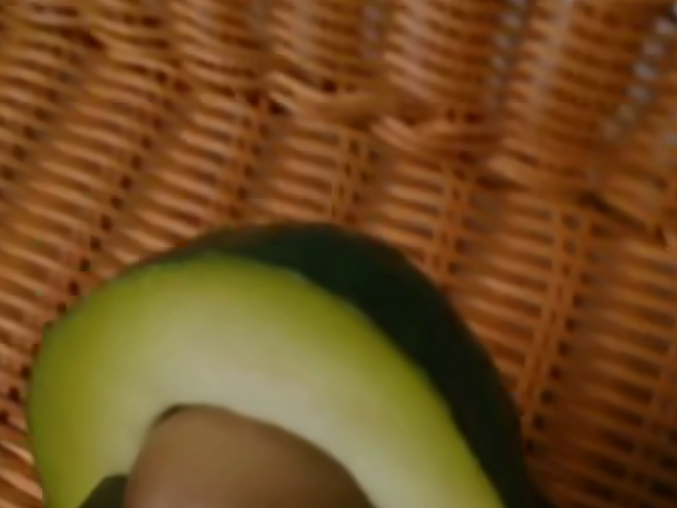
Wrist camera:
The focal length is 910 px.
Camera-to-point at [401, 180] range in cm?
18.6
Range to the point at [540, 101] in cm?
17.6
Please tell me the depth of the point at [579, 165] as seen from the camera. Use cm.
18.0
distance the point at [401, 180] and the point at [489, 208]
Use cm.
1.8
What's the distance to the point at [472, 163] from the camera position in cm?
18.4
